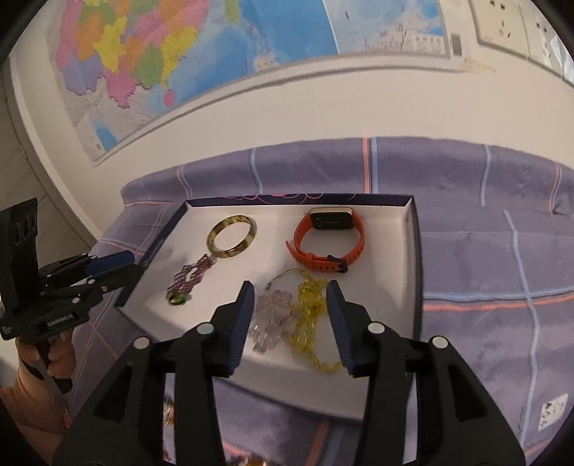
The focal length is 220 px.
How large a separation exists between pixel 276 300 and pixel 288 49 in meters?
0.28

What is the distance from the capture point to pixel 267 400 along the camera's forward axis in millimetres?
126

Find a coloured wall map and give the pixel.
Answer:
[179, 54]

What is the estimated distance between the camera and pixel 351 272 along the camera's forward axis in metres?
0.18

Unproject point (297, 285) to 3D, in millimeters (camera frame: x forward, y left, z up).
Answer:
(189, -7, -48)

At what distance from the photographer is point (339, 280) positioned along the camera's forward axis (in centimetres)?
18.2

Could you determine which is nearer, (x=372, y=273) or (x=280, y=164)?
(x=372, y=273)

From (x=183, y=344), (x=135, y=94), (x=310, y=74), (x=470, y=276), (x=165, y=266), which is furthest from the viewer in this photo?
(x=135, y=94)

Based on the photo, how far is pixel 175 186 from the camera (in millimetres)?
409

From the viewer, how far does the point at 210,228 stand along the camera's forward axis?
0.922 feet

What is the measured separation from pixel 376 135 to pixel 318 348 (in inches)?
9.94

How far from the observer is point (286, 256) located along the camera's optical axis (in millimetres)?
216

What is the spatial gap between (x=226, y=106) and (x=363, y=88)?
197 millimetres

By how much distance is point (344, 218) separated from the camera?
206 mm

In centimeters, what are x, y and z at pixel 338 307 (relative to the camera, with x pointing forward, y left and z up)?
(9.3, -2.2, -3.4)

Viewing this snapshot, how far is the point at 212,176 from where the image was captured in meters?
0.36

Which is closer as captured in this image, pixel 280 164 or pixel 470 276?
pixel 470 276

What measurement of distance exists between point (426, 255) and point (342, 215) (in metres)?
0.09
